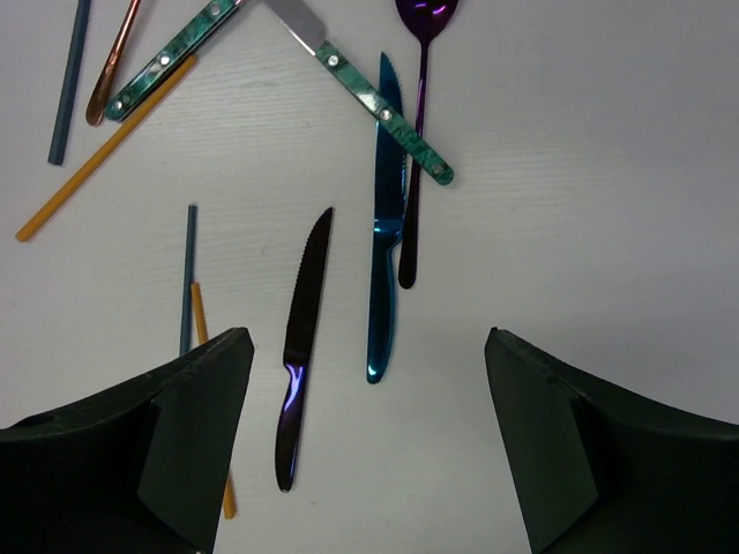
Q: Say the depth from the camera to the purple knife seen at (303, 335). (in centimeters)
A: The depth is 31.8 centimeters.
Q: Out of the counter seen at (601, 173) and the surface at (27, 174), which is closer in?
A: The counter seen at (601, 173), I think.
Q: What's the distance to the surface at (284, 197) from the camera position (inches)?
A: About 11.9 inches.
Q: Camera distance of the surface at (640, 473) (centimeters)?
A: The camera is 6.2 centimeters from the surface at (640, 473).
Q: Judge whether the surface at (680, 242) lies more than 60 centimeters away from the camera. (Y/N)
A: N
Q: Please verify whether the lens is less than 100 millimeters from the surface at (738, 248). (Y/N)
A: N
